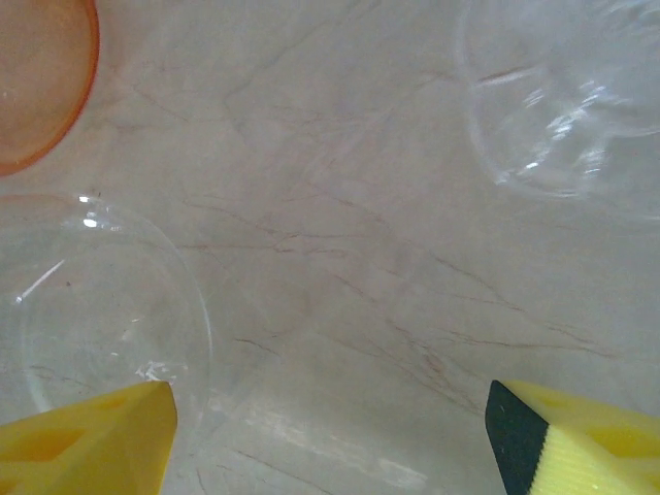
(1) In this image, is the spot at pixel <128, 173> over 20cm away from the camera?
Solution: no
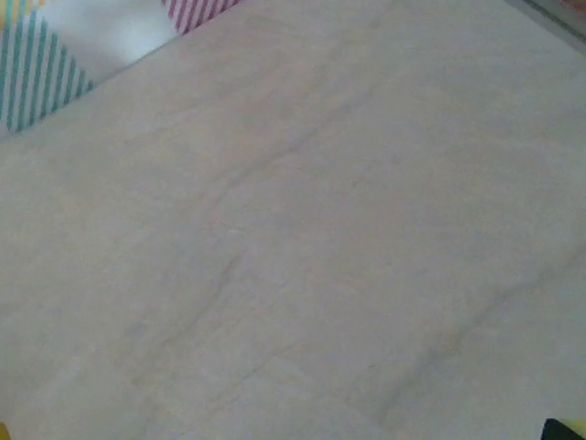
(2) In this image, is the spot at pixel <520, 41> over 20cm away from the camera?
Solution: yes
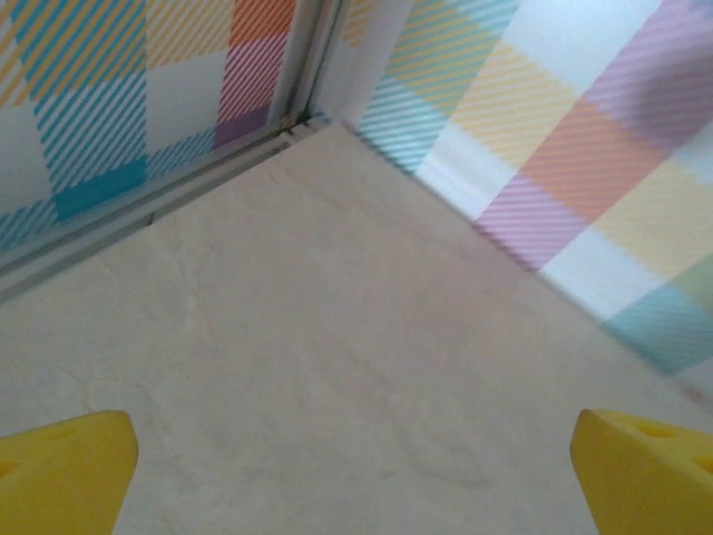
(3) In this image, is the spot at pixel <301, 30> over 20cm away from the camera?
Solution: yes
